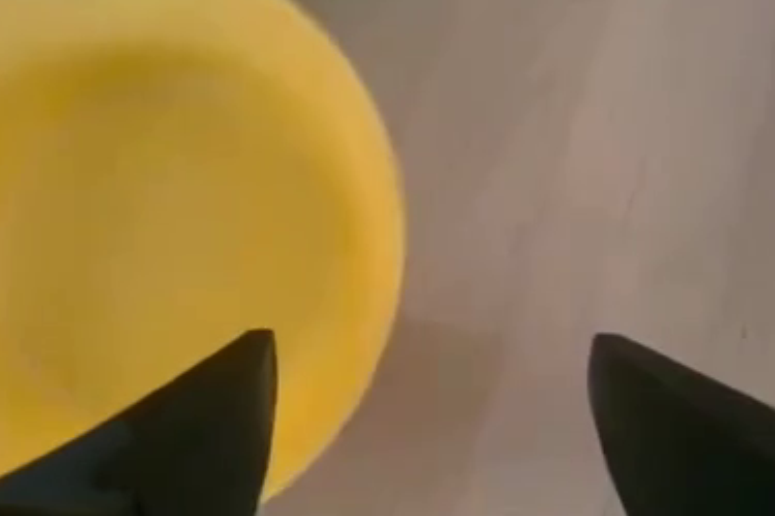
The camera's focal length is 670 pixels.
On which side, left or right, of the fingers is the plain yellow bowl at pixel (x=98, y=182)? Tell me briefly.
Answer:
Left, that's it.
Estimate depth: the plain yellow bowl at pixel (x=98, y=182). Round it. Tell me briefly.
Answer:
About 5 inches from the camera.
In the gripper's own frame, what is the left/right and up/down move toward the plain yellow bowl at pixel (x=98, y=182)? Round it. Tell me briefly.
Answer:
The gripper should go 3 inches left and 1 inch up.
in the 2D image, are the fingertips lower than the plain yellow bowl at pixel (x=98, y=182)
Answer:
Yes.
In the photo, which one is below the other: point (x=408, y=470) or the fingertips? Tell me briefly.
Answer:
In the photo, point (x=408, y=470) is below the fingertips.
